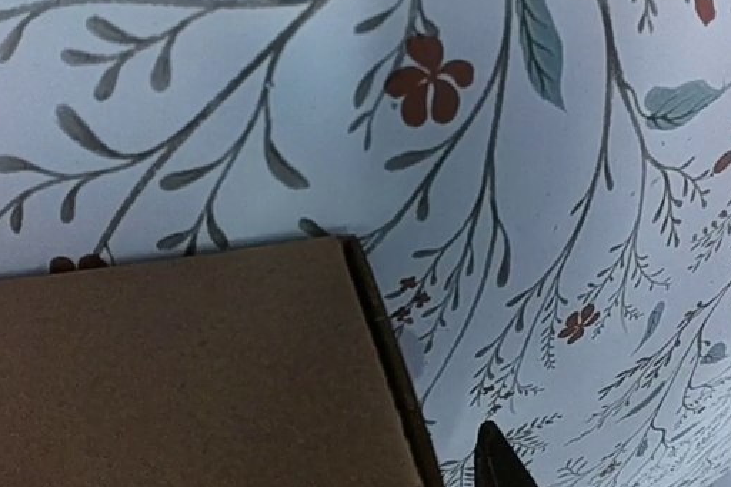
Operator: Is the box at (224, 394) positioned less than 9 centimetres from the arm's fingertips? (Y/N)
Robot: Y.
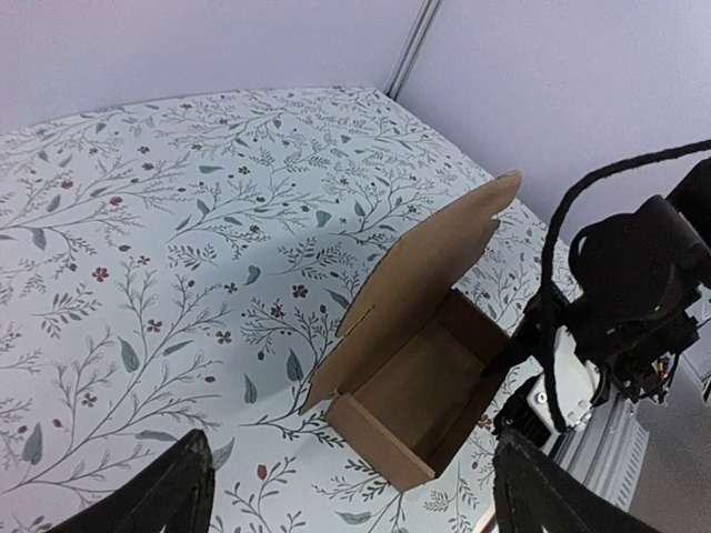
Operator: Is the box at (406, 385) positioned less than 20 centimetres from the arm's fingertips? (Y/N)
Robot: N.
